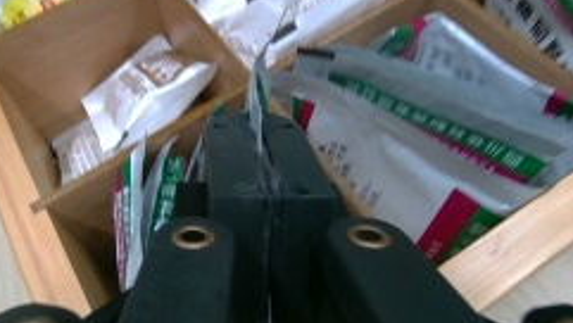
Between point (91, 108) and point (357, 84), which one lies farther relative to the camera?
point (91, 108)

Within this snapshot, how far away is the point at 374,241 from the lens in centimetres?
7.5

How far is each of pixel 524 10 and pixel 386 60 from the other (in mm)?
59

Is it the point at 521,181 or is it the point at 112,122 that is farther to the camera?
the point at 112,122

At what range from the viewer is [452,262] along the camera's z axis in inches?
4.97

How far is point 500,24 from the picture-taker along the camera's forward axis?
0.160 meters

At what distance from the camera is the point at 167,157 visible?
13.2 centimetres

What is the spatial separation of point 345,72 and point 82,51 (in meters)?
0.105

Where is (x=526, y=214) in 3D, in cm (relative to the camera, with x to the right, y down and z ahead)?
(5.5, 1.2, 13.2)

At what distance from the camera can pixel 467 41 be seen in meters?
0.158

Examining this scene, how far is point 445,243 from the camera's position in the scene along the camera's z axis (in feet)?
0.487

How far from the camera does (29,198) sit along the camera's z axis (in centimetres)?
13.3

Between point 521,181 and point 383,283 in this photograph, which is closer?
point 383,283

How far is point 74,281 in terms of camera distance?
0.402ft

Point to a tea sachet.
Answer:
(255, 96)

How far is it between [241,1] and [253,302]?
4.87 inches

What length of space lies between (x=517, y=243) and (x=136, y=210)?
0.086m

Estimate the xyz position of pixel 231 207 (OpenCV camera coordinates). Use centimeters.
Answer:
(-0.8, 0.7, 7.8)
